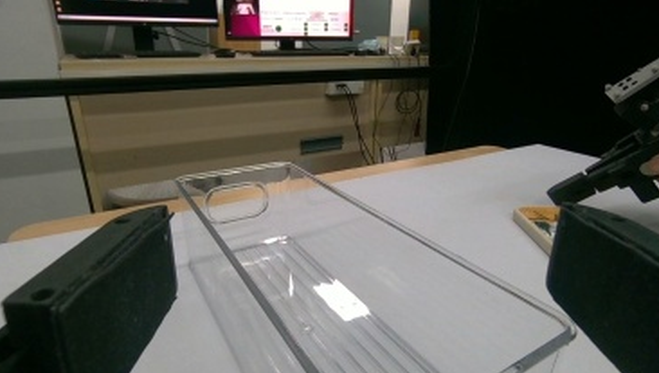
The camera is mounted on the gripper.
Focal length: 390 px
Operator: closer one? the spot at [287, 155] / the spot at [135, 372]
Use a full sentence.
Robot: Looking at the spot at [287, 155] and the spot at [135, 372], the camera sits closer to the spot at [135, 372].
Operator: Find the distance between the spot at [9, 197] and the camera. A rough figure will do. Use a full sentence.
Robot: Seen from the camera, the spot at [9, 197] lies at a depth of 117 centimeters.
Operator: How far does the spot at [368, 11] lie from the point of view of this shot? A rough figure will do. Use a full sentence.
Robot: Looking through the camera, the spot at [368, 11] is about 332 centimeters away.
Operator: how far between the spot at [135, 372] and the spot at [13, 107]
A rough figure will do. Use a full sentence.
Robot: Taking depth into account, the spot at [135, 372] and the spot at [13, 107] are 126 centimeters apart.
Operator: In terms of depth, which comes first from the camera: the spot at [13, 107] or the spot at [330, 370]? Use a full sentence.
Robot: Depth-wise, of the spot at [13, 107] and the spot at [330, 370], the nearer is the spot at [330, 370].
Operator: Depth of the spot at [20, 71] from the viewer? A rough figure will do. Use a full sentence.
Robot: From the lens, the spot at [20, 71] is about 110 centimeters away.
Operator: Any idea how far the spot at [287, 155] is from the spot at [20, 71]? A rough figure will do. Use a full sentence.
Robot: The distance from the spot at [287, 155] to the spot at [20, 71] is 94 centimeters.
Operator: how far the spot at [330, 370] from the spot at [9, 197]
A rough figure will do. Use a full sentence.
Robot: The 3D distance between the spot at [330, 370] and the spot at [9, 197] comes to 138 centimeters.
